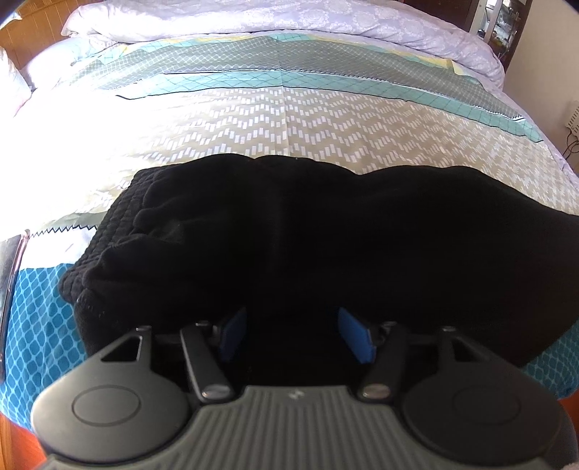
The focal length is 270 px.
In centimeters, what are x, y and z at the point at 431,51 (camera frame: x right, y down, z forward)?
(48.4, -71.2, 68.7)

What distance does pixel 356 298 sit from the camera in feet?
0.503

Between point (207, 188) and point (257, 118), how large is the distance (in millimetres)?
180

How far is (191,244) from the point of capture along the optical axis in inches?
5.04

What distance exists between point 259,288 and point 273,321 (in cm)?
2.0

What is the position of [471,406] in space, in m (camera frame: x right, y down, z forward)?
(0.042, 0.038, 0.046)

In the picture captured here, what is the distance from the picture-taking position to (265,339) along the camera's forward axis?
0.140m

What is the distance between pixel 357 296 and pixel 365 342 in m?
0.052

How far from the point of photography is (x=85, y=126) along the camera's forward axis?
0.907 ft

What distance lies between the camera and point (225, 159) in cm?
16.7

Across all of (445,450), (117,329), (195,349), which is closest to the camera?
(445,450)

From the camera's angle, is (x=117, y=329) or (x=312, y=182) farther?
(x=312, y=182)

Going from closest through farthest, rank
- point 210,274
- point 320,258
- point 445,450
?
point 445,450 → point 210,274 → point 320,258

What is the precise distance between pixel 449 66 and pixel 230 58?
65.2cm

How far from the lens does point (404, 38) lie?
66.9cm

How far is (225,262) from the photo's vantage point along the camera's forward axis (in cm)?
13.9

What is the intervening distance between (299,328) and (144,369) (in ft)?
0.307

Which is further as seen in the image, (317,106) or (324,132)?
(317,106)

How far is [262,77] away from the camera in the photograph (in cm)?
37.5

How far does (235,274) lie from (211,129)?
211 mm

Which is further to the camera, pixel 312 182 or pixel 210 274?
pixel 312 182

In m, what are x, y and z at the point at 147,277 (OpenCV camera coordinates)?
(-0.072, 0.014, 0.115)

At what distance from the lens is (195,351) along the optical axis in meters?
0.077
